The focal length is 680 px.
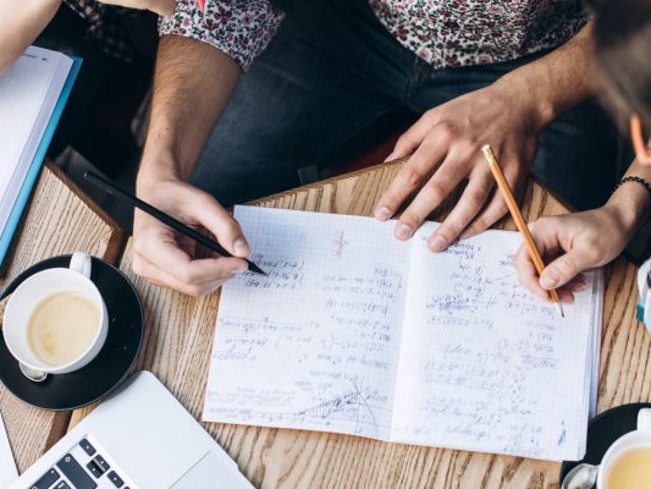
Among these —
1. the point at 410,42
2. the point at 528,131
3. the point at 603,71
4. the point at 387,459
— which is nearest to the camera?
the point at 603,71

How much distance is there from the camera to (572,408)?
2.57 feet

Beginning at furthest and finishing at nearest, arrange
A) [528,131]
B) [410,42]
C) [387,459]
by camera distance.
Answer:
[410,42], [528,131], [387,459]

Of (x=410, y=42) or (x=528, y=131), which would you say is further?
(x=410, y=42)

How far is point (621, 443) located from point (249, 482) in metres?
0.41

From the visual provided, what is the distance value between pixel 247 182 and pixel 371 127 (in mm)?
244

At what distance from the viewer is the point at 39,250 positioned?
87 centimetres

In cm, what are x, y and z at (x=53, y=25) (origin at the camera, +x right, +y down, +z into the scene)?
(-47, -38, 118)

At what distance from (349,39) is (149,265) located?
2.02 feet

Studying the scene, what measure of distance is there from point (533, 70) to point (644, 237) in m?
0.46

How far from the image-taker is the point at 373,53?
1212 millimetres

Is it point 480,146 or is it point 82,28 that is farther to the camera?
point 82,28

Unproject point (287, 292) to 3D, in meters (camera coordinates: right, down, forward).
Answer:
(-0.05, 0.06, 0.83)

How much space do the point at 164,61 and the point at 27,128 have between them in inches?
8.9

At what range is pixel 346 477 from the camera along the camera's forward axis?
2.60 ft

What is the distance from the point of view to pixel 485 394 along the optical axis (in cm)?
79

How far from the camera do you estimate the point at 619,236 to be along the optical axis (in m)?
0.82

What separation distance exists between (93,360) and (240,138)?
0.52 meters

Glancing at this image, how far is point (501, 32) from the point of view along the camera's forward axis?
1.06 m

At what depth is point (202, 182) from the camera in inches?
46.8

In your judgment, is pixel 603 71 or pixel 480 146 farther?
pixel 480 146

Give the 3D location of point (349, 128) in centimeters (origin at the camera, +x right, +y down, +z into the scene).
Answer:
(4, -21, 121)

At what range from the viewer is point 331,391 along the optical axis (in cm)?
80
